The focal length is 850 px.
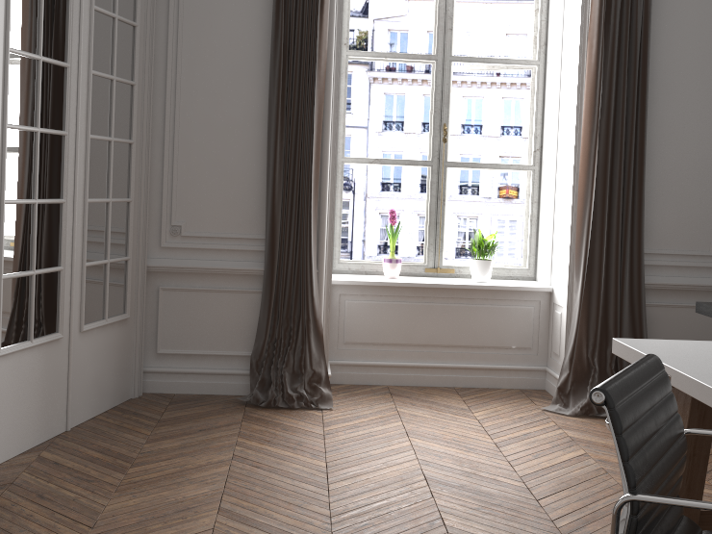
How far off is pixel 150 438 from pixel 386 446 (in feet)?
3.88

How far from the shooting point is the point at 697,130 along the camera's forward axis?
5303 millimetres

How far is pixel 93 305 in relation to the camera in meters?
4.56

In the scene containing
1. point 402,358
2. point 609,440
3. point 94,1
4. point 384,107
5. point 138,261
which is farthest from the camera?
point 384,107

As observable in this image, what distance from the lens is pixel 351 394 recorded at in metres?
5.41

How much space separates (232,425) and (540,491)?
168 centimetres

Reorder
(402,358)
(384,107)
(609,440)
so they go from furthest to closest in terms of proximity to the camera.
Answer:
(384,107), (402,358), (609,440)

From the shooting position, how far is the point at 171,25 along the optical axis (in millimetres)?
5037

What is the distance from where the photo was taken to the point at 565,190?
17.8 feet

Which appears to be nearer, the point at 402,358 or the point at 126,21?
the point at 126,21

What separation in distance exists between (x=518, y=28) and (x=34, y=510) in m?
6.89

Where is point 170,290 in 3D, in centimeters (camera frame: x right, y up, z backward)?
(-113, -14, -519)

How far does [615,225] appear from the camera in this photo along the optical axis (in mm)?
5165

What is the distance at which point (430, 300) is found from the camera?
18.6 feet

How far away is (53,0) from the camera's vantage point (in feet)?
13.0

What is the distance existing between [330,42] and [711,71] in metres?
2.40

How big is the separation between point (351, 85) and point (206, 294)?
407 centimetres

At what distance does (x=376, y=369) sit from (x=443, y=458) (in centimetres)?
152

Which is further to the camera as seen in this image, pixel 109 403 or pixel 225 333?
pixel 225 333

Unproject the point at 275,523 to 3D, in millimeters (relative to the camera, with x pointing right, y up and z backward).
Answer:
(-307, -979, -3325)

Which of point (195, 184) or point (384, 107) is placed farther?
point (384, 107)

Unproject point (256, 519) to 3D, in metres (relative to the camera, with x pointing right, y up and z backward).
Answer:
(-0.39, -0.97, -3.36)

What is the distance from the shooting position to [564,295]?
17.7 feet
